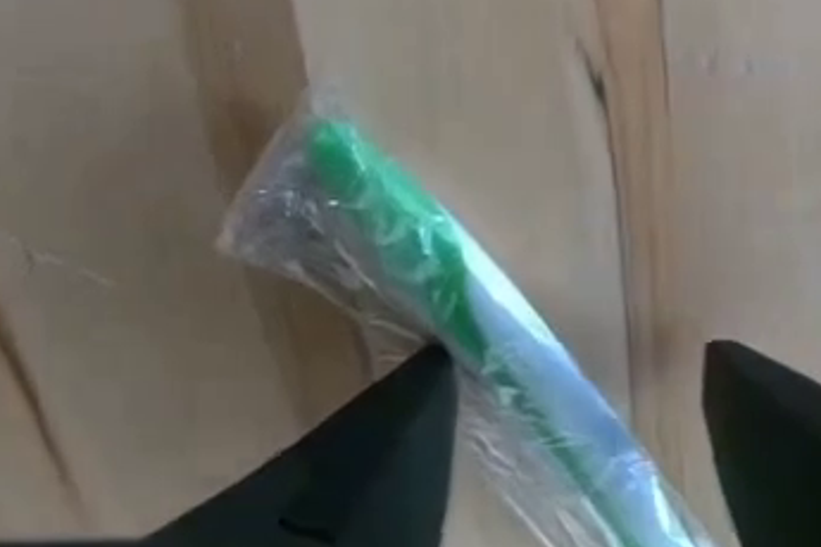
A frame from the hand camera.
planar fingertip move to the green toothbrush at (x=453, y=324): left by 2 centimeters / up by 1 centimeter
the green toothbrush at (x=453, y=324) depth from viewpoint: 9 centimeters
